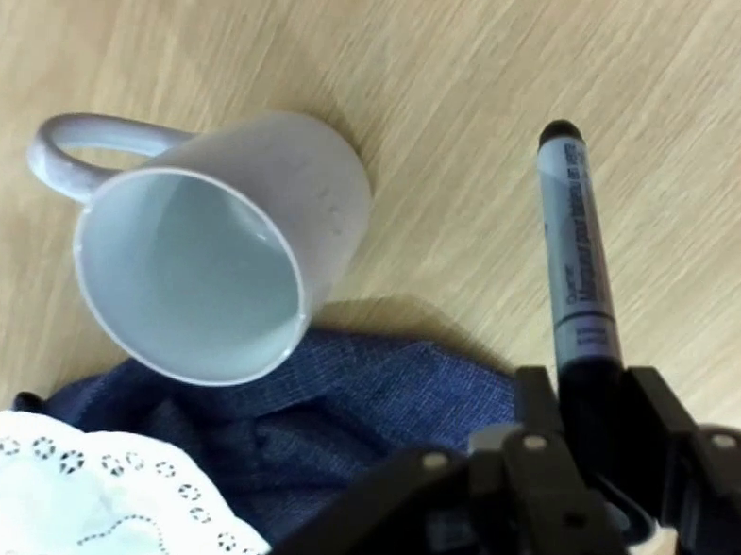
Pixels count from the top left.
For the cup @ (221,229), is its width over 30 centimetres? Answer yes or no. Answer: No
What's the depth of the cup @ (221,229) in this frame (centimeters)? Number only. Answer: 34.4
